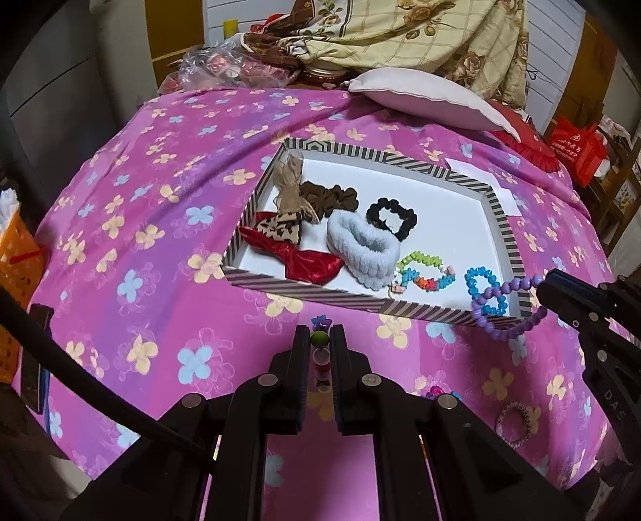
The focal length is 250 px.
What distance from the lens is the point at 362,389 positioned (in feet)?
0.239

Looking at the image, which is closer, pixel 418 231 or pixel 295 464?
pixel 295 464

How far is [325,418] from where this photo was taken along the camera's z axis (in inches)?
7.05

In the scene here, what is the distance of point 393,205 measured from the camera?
29.6cm

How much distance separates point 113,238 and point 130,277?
79mm

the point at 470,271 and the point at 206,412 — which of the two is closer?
the point at 206,412

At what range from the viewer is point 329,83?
655mm

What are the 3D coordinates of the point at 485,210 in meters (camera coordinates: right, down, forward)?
(0.262, -0.094, 0.320)

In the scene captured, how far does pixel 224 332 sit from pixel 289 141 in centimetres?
27.3

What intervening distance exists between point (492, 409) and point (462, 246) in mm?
204

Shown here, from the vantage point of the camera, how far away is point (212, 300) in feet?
0.744

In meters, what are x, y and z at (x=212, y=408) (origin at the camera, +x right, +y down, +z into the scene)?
(-0.035, 0.045, 0.065)

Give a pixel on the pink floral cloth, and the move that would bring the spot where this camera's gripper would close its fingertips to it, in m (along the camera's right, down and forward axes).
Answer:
(160,224), offset (-0.208, -0.093, 0.138)

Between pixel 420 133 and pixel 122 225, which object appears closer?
pixel 122 225

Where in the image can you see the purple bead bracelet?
(506, 308)

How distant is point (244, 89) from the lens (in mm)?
554

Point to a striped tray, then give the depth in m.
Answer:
(502,224), 0.277 m

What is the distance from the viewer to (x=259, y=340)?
0.693 feet

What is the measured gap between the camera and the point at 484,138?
47.4cm

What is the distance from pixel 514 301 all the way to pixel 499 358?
0.243 feet
